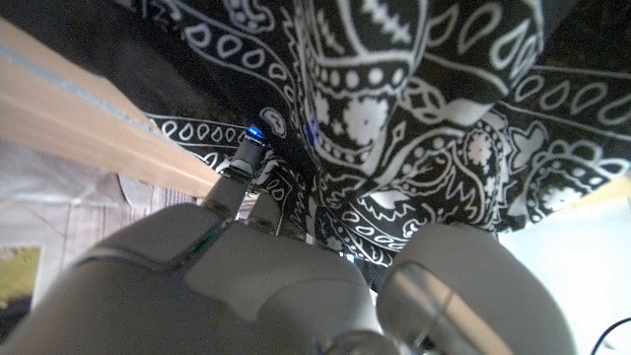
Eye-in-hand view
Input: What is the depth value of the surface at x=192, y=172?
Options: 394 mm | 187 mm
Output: 394 mm
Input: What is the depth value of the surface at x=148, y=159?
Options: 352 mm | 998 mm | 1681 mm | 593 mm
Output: 352 mm
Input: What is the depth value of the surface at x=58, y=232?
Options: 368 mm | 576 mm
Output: 368 mm
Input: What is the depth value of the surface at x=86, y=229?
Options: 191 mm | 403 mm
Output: 403 mm
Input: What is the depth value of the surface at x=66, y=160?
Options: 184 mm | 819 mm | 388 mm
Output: 388 mm
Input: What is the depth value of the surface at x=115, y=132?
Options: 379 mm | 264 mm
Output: 264 mm
